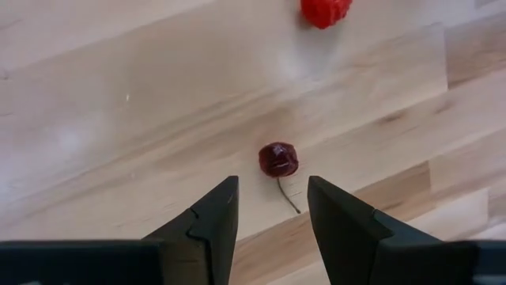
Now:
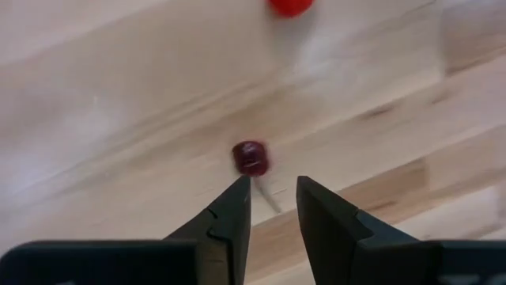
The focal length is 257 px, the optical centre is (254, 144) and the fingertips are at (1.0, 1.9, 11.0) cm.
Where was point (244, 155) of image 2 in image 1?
[275, 156]
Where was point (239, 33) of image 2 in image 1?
[271, 41]
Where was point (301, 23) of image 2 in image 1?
[329, 34]
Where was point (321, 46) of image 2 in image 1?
[344, 56]
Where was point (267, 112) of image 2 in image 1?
[293, 115]
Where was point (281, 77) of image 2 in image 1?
[307, 83]
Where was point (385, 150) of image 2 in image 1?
[395, 154]
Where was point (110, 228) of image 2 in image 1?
[131, 230]
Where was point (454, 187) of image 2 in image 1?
[452, 189]
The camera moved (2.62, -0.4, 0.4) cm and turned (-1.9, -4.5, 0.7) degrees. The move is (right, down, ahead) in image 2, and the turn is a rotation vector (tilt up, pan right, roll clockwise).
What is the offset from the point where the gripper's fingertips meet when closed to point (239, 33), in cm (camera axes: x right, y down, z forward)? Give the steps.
Same point in image 1: (271, 41)
Lens distortion: small
With the camera's turn undone = (271, 41) rotated by (1.9, 4.5, -0.7) degrees = (290, 30)
Shift in x = 290 - 239 = 51 px
Pixels from centre = 290 - 254 = 36 px
Depth = (focal length × move right - pixels from centre × move ahead) / shift = (257 × 2.62 - 36 × 0.4) / 51 = (673.34 - 14.4) / 51 = 658.94 / 51 = 12.9 cm
Right of the camera = (x - centre x) × depth / focal length = (239 - 254) × 12.9 / 257 = -0.8 cm
Down from the camera = (y - centre y) × depth / focal length = (33 - 144) × 12.9 / 257 = -5.6 cm
From the fingertips = (right, down, depth) - fingertips = (-0.8, -5.6, 12.9) - (1.0, 1.9, 11.0) = (-1.8, -7.5, 1.9) cm
Between the fingers? no
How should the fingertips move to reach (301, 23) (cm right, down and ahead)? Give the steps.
Same point in image 1: (329, 34)
Lens distortion: small
With the camera's turn undone = (329, 34) rotated by (1.9, 4.5, -0.7) degrees = (351, 20)
Shift in x = 351 - 301 = 50 px
Pixels from centre = 351 - 254 = 97 px
Depth = (focal length × move right - pixels from centre × move ahead) / shift = (257 × 2.62 - 97 × 0.4) / 50 = (673.34 - 38.8) / 50 = 634.54 / 50 = 12.7 cm
Right of the camera = (x - centre x) × depth / focal length = (301 - 254) × 12.7 / 257 = 2.3 cm
Down from the camera = (y - centre y) × depth / focal length = (23 - 144) × 12.7 / 257 = -6.0 cm
From the fingertips = (right, down, depth) - fingertips = (2.3, -6.0, 12.7) - (1.0, 1.9, 11.0) = (1.3, -7.9, 1.7) cm
Between the fingers? no
